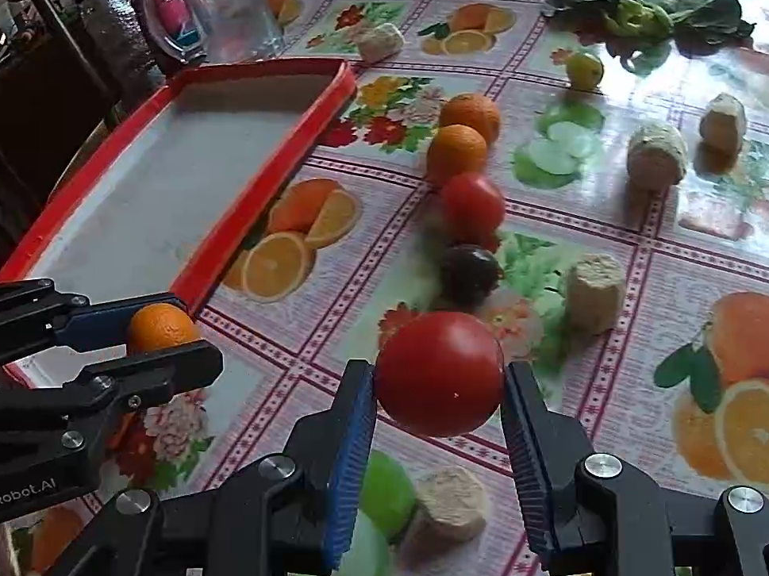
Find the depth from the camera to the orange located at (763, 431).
0.142 m
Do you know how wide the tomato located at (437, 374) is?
0.030 m
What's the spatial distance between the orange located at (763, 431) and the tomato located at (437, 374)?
0.133 m
